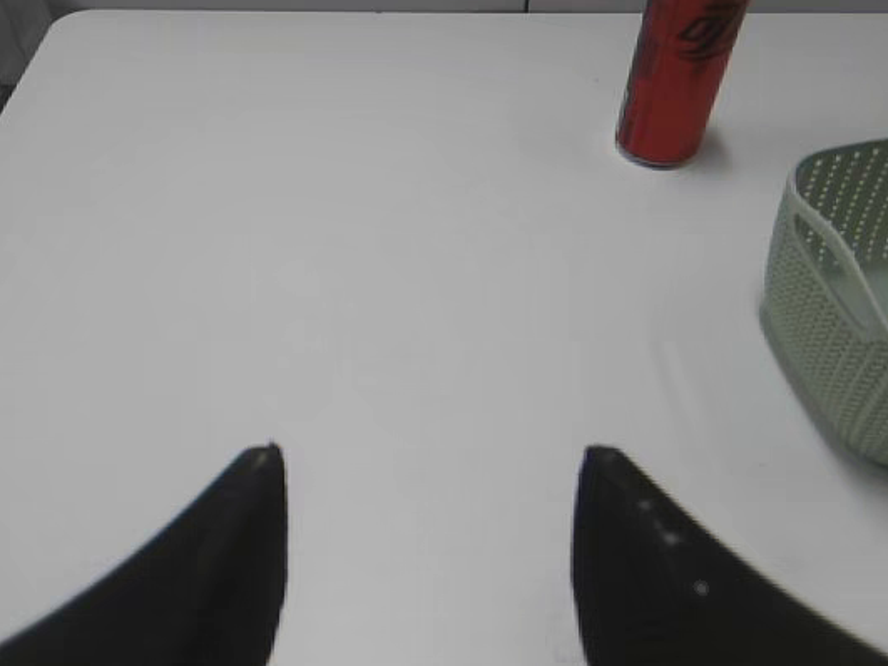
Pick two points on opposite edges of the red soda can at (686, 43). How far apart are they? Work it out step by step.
True span ≈ 5.7 cm
Edge pixels: (640, 30), (730, 56)
Span in the image = √((730 - 640)² + (56 - 30)²) = 94 px
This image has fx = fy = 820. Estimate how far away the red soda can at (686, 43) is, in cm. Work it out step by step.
Distance from the camera = focal length · true span / span in the image = 820 · 5.7 / 94 = 49.7 cm
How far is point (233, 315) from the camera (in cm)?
48.8
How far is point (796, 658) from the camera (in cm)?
6.9
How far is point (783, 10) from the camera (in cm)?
70.3
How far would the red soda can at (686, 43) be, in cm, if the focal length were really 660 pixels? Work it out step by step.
Distance from the camera = focal length · true span / span in the image = 660 · 5.7 / 94 = 40.0 cm
